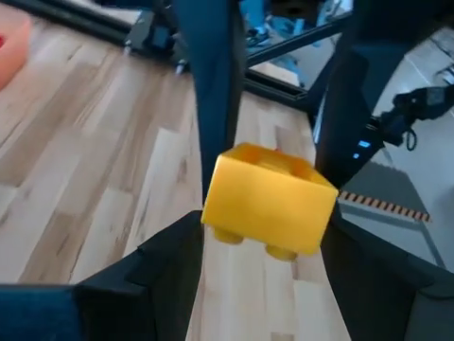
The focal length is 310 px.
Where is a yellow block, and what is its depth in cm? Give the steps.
Pixel: (271, 197)
Endpoints: (211, 184), (328, 220)
Apparent size = √((328 - 211)² + (220 - 184)²) = 122 px
Physical size ≈ 3.2 cm
Depth = focal length × physical size / apparent size = 310 × 3.2 / 122 = 8.1 cm
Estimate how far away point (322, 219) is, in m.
0.080
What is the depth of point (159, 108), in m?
0.545
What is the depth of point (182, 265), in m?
0.075
